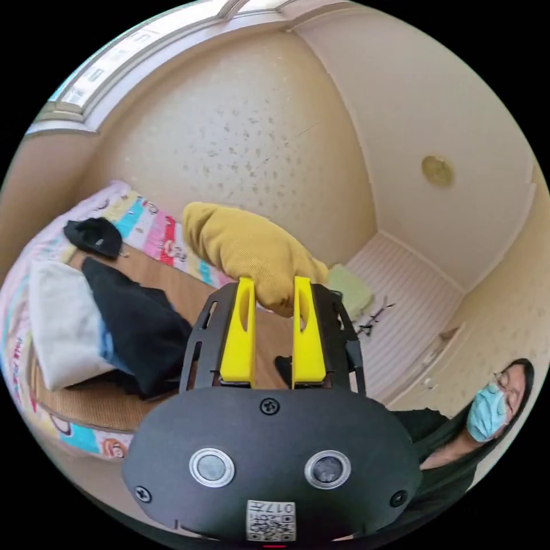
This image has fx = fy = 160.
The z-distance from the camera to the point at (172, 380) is 0.34m.
